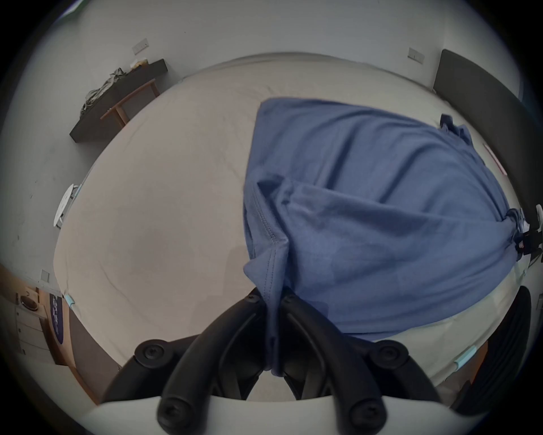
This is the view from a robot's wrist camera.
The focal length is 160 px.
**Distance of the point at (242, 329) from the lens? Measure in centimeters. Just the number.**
6

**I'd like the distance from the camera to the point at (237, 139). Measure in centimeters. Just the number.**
21

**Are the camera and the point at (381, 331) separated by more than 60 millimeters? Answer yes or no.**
Yes.

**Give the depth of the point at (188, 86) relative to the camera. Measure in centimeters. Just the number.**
49

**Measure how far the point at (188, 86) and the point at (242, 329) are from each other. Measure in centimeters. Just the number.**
85

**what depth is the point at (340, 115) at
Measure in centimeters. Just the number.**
22

